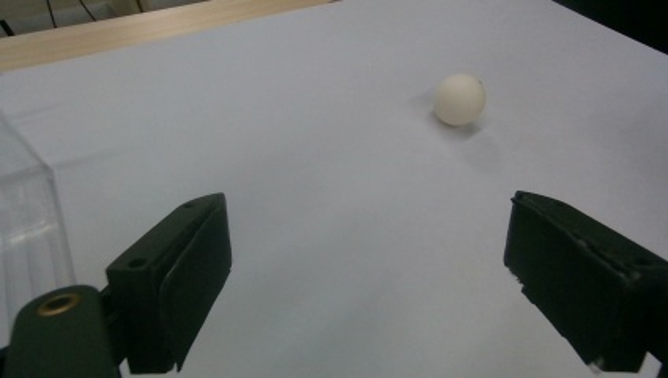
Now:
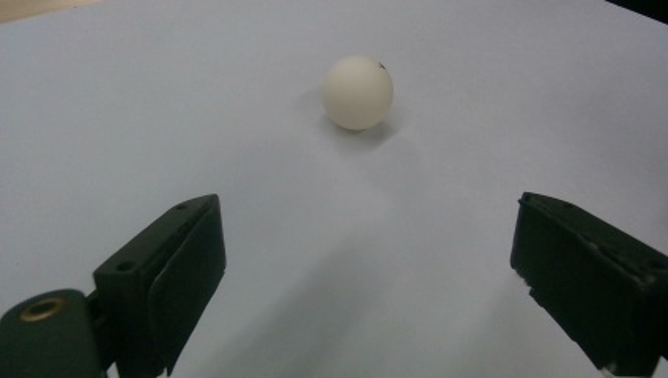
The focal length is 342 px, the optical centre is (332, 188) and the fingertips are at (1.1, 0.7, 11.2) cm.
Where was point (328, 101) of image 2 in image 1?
[438, 103]
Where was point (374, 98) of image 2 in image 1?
[472, 103]
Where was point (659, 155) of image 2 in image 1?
out of view
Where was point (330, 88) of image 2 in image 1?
[441, 94]
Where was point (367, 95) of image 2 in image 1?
[468, 101]
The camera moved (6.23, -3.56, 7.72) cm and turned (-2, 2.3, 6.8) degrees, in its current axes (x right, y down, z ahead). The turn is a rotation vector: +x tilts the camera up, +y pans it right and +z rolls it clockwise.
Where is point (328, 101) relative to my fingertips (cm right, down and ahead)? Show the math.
In image 1: (438, 103)
Lens distortion: small
Corrected for the turn = (438, 103) rotated by (2, -2.3, -6.8) degrees = (413, 80)
Shift in x = 413 - 328 = 85 px
Pixels from centre = 413 - 332 = 81 px
Depth = (focal length * move right - pixels from centre * move ahead) / shift = (342 * 6.23 - 81 * 7.72) / 85 = (2130.66 - 625.32) / 85 = 1505.34 / 85 = 17.7 cm
Right of the camera = (x - centre x) * depth / focal length = (328 - 332) * 17.7 / 342 = -0.2 cm
Down from the camera = (y - centre y) * depth / focal length = (101 - 188) * 17.7 / 342 = -4.5 cm
Offset = (right, down, depth) - fingertips = (-0.2, -4.5, 17.7) - (1.1, 0.7, 11.2) = (-1.3, -5.2, 6.5) cm
Would the fingertips close on that exact spot? no
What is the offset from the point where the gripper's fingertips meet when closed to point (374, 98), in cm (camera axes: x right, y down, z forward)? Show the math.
In image 1: (472, 103)
Lens distortion: small
Corrected for the turn = (472, 103) rotated by (2, -2.3, -6.8) degrees = (446, 76)
Shift in x = 446 - 374 = 72 px
Pixels from centre = 446 - 332 = 114 px
Depth = (focal length * move right - pixels from centre * move ahead) / shift = (342 * 6.23 - 114 * 7.72) / 72 = (2130.66 - 880.08) / 72 = 1250.58 / 72 = 17.4 cm
Right of the camera = (x - centre x) * depth / focal length = (374 - 332) * 17.4 / 342 = 2.1 cm
Down from the camera = (y - centre y) * depth / focal length = (98 - 188) * 17.4 / 342 = -4.6 cm
Offset = (right, down, depth) - fingertips = (2.1, -4.6, 17.4) - (1.1, 0.7, 11.2) = (1.0, -5.3, 6.2) cm
Would the fingertips close on that exact spot? no
